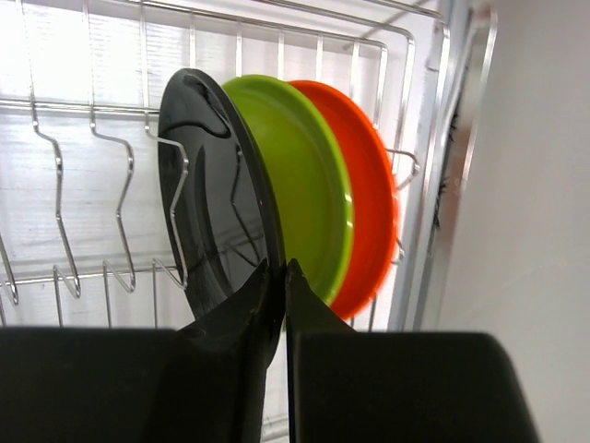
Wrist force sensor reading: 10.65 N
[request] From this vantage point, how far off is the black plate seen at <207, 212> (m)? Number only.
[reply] 0.197
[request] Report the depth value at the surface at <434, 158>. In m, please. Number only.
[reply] 0.407
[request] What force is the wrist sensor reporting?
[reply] The wrist sensor is reporting a force of 10.65 N.
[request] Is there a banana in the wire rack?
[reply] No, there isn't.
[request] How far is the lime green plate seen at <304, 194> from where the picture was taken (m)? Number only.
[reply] 0.184
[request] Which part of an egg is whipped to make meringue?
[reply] The egg white
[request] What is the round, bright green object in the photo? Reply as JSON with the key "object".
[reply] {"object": "plate"}
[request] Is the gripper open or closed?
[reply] Closed
